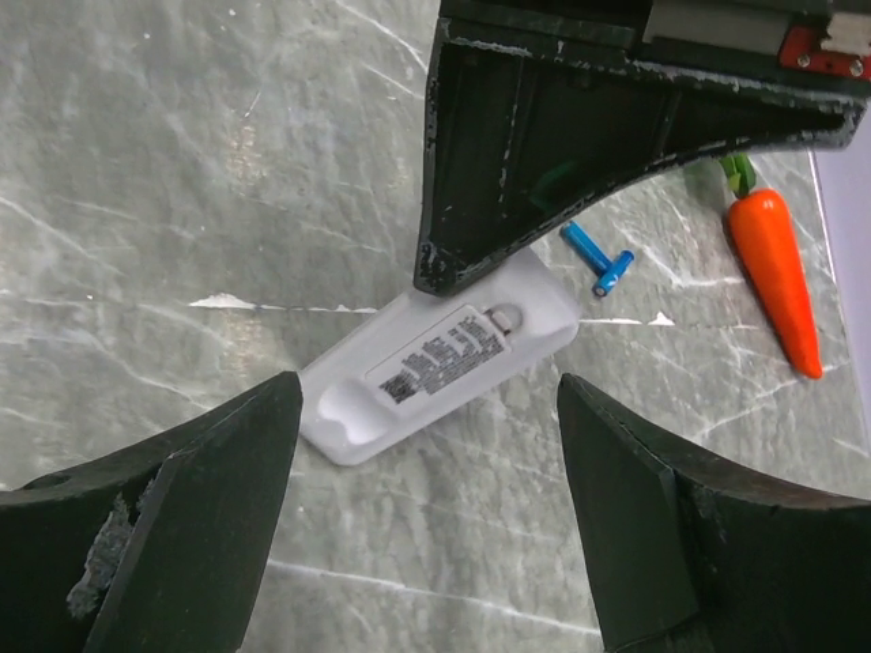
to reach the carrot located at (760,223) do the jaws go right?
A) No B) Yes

B

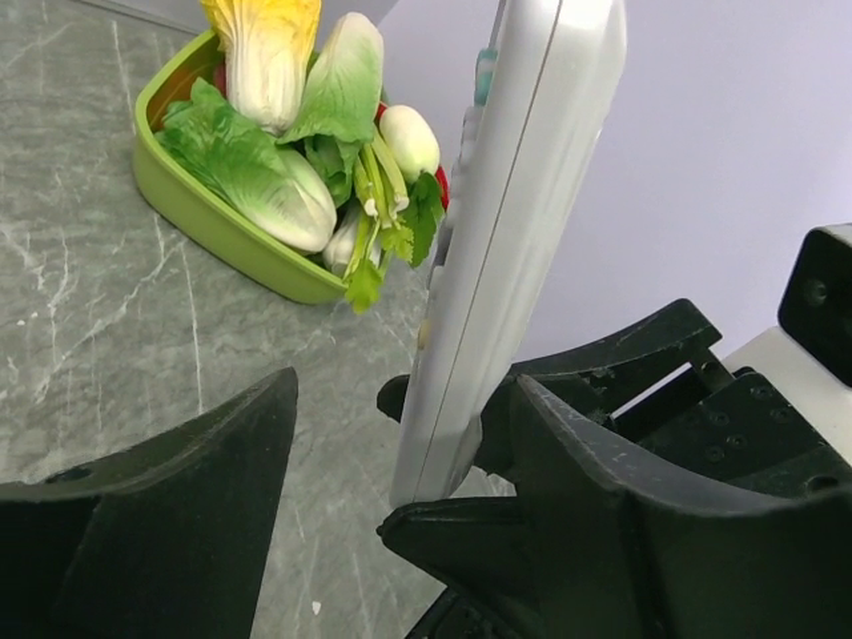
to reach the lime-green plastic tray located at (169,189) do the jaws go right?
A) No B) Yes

A

